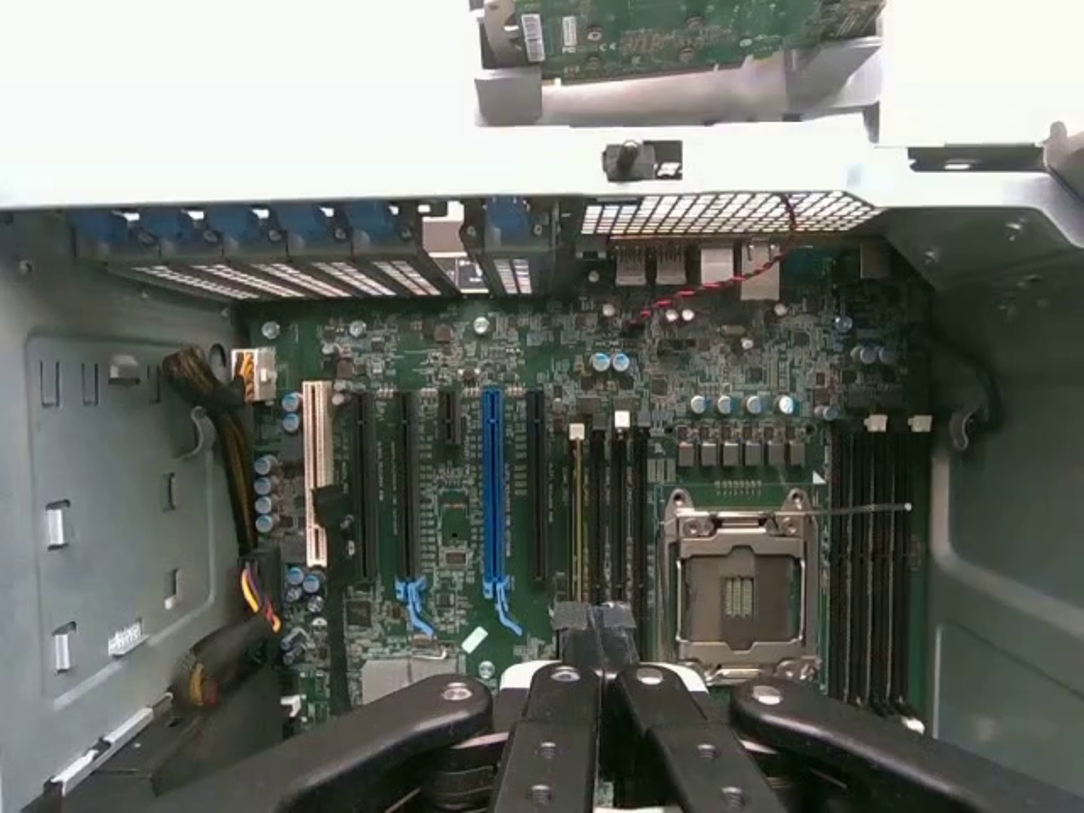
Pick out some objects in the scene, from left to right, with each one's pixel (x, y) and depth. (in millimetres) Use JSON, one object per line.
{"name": "black cable bundle", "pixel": [187, 371], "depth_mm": 252}
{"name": "white expansion slot", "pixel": [315, 412], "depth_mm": 308}
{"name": "black memory slot", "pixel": [365, 434], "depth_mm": 311}
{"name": "black memory slot", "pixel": [407, 429], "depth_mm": 310}
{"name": "blue expansion slot", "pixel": [495, 581], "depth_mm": 312}
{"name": "green circuit board", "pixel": [508, 461], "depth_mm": 320}
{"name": "black memory slot", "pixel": [537, 461], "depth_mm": 314}
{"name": "green circuit board", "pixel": [571, 39], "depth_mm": 278}
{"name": "black memory slot", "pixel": [576, 485], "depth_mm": 302}
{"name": "black memory slot", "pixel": [597, 524], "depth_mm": 318}
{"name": "black memory slot", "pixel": [619, 527], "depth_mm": 318}
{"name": "black memory slot", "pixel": [641, 541], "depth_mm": 317}
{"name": "silver CPU socket", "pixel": [742, 586], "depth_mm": 319}
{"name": "black memory slot", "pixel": [839, 554], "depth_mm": 318}
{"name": "black memory slot", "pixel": [857, 691], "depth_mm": 320}
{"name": "black memory slot", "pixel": [881, 593], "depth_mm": 318}
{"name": "black memory slot", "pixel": [907, 446], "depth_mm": 316}

